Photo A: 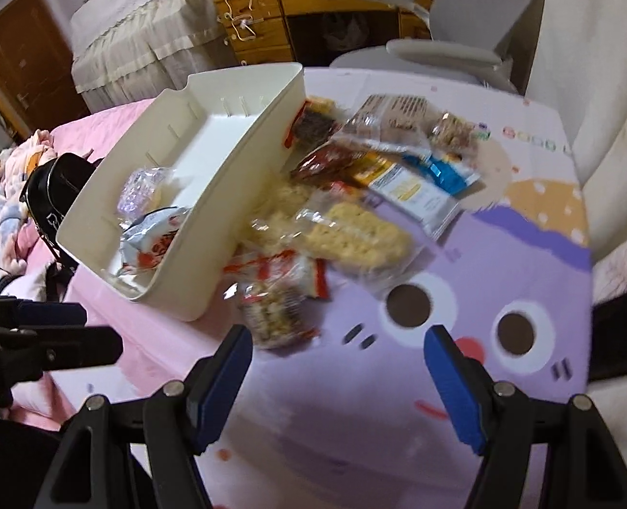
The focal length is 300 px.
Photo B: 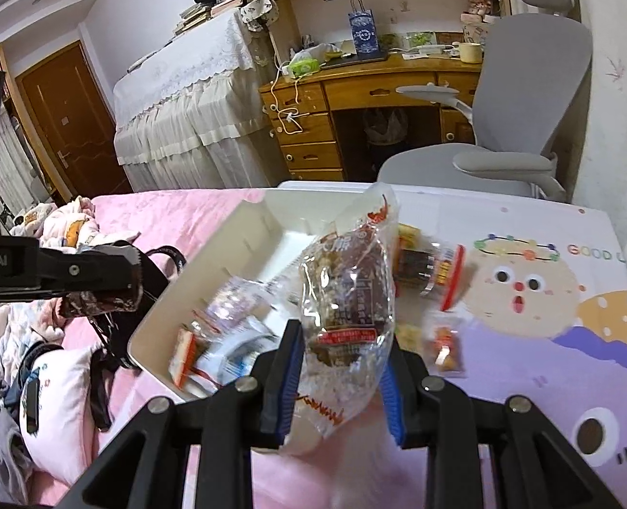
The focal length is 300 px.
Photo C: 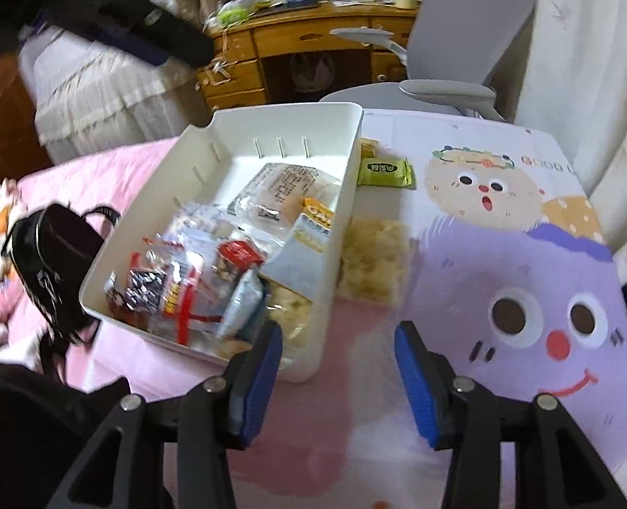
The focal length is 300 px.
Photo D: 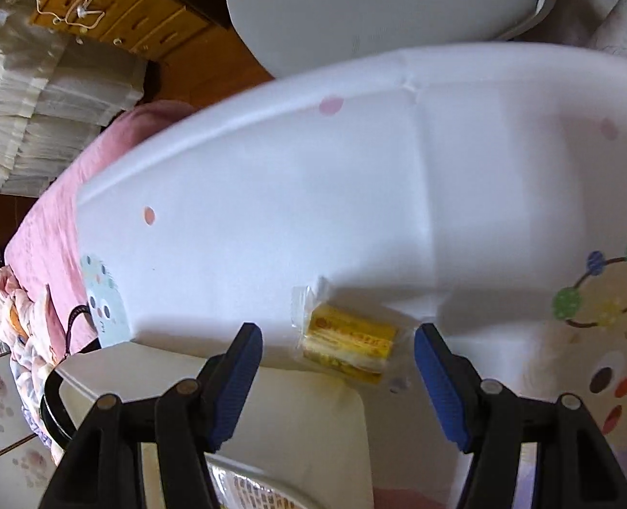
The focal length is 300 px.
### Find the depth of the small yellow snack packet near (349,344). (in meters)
Roughly 0.127 m

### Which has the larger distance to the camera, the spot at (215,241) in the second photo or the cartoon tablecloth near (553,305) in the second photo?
The spot at (215,241) in the second photo

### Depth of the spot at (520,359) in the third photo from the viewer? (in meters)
Roughly 0.212 m

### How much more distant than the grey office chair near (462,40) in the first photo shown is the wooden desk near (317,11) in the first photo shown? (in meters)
Roughly 0.348 m

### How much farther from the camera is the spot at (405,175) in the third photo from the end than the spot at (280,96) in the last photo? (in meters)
0.735 m

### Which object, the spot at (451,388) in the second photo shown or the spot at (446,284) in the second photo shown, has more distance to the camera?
The spot at (446,284) in the second photo shown

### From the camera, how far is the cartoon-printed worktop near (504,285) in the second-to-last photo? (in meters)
Roughly 0.256 m

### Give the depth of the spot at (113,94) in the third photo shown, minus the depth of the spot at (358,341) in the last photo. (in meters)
1.008 m

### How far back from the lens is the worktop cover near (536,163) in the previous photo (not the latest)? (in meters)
Roughly 0.348 m

